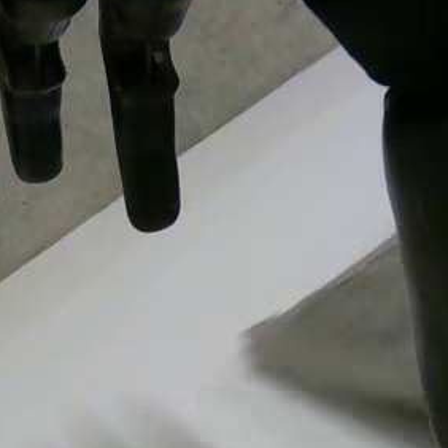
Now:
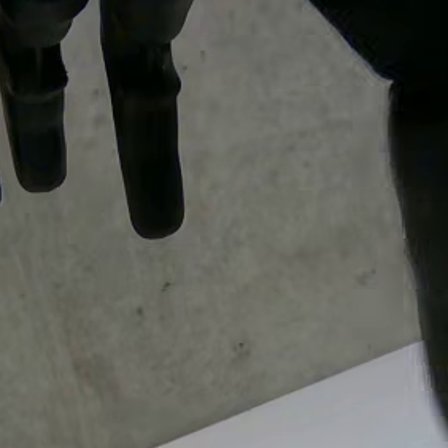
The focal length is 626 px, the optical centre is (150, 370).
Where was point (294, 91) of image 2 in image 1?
out of view
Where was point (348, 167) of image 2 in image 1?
out of view
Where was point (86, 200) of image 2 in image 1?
out of view
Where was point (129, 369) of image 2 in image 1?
[178, 45]
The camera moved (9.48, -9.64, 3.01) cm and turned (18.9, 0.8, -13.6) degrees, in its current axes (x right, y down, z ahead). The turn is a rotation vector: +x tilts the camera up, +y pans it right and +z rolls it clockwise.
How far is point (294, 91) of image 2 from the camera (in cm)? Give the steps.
Match in image 1: out of view, so can't triangulate
Depth: about 73.8 cm
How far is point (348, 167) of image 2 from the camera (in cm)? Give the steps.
Match in image 1: out of view, so can't triangulate
Depth: about 78.2 cm
